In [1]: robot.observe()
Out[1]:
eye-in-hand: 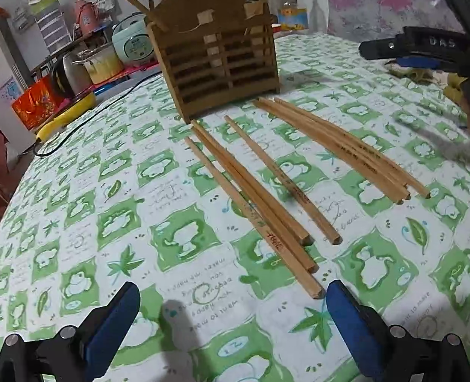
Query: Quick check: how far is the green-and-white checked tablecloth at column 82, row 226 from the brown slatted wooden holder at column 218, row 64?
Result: ~0.233 metres
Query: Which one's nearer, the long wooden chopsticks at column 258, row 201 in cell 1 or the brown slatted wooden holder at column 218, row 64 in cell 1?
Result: the long wooden chopsticks
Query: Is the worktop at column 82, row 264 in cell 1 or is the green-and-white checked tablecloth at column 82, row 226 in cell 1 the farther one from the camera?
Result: the green-and-white checked tablecloth
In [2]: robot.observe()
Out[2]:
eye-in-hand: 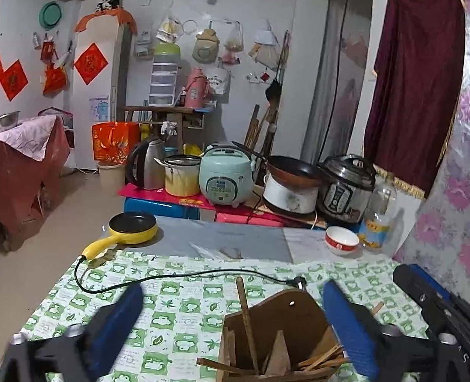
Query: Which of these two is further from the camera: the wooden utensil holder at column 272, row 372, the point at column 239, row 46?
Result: the point at column 239, row 46
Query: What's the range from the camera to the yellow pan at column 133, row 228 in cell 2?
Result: ~0.623 metres
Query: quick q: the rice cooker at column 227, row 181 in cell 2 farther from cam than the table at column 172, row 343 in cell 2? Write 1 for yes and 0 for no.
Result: 1
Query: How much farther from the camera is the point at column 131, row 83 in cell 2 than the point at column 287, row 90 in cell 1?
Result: 1.837 metres
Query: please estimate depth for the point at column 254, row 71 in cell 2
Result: ~2.119 metres
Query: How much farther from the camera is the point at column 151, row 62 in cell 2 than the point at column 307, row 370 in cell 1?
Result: 1.968 metres
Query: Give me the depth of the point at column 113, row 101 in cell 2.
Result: ~1.973 metres
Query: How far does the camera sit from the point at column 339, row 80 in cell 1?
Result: ~0.313 metres
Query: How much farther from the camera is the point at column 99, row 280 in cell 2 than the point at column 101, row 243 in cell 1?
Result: 0.274 metres
